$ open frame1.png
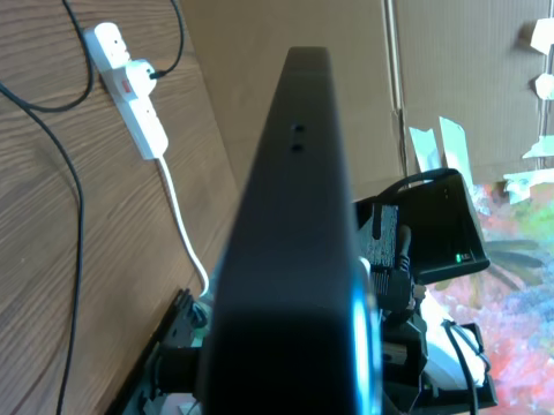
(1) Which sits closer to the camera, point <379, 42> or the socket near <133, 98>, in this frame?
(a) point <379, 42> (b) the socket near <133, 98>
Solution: b
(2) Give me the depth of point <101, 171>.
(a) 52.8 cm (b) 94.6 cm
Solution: a
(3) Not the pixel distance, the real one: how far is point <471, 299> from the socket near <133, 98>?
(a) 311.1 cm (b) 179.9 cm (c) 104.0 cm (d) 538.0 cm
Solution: c
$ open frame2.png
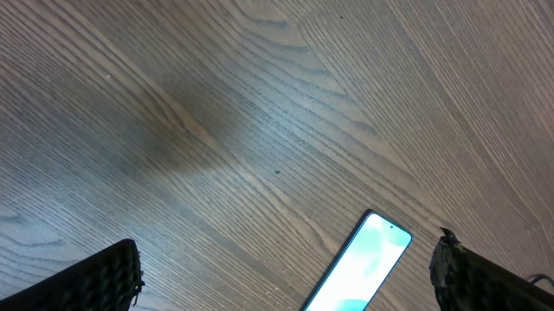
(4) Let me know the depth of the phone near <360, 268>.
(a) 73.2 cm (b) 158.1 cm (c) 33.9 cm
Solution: c
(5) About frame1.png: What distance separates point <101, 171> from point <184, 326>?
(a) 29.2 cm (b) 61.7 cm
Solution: a
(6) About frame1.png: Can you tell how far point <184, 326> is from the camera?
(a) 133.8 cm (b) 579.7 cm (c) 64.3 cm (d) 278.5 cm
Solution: c
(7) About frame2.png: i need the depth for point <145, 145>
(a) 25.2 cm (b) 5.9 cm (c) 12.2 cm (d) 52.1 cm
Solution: a
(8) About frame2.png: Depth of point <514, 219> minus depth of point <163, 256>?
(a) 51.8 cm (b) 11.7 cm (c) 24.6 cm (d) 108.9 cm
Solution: b
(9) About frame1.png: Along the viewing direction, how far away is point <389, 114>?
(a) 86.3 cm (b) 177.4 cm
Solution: a
